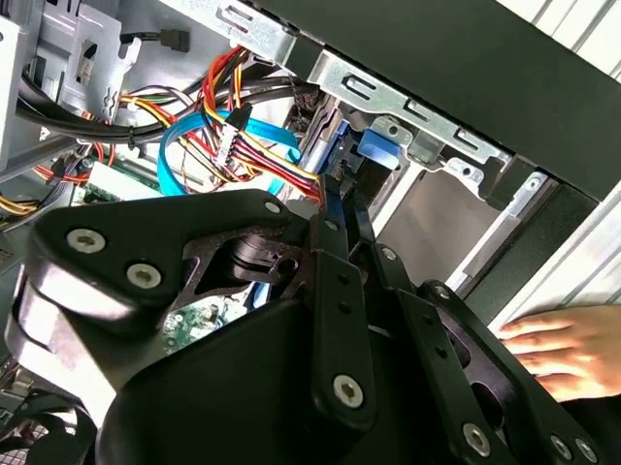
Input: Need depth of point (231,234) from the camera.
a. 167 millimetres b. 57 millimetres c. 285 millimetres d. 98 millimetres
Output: d.
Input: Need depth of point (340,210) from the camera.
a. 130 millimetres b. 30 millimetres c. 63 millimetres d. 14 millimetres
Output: a.
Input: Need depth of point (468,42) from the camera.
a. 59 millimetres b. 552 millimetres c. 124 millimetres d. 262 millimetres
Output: c.
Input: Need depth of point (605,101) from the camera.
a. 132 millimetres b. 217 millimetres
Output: a.
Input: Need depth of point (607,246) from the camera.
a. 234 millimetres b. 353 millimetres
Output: b.
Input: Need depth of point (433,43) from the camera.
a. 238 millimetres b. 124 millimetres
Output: b.
